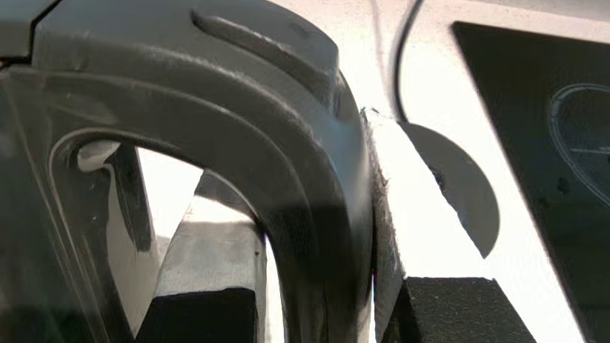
So how far away from us is the surface at column 572, row 197 in this picture in inches? Round it. Answer in a sentence.
The surface at column 572, row 197 has a depth from the camera of 18 inches.
please estimate depth for the surface at column 527, row 128
Answer in inches. Round it. Answer in a sentence.
The z-distance from the camera to the surface at column 527, row 128 is 20 inches.
What's the length of the vector from the surface at column 608, row 273 to the surface at column 564, row 34 in inches? Round it. Answer in a sentence.
The actual distance between the surface at column 608, row 273 and the surface at column 564, row 34 is close to 13 inches.
